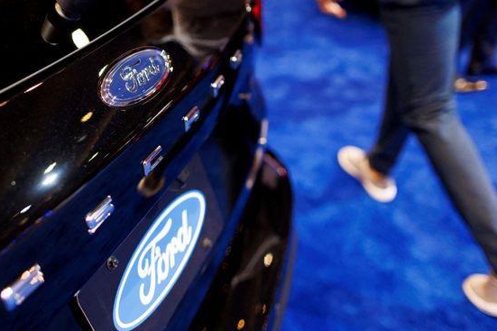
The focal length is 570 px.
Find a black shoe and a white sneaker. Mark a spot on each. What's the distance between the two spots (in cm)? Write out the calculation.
Black shoe: pixel (492, 68), depth ≈ 205.2 cm
White sneaker: pixel (364, 174), depth ≈ 164.3 cm
Gap across the image ≈ 68.4 cm
Depth gap = 205.2 − 164.3 = 40.9 cm
Distance = √(gap across the image² + depth gap²) = √(68.4² + 40.9²) = 79.7 cm
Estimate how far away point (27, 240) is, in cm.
66.3
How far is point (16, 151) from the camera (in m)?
0.704
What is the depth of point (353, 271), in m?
1.419
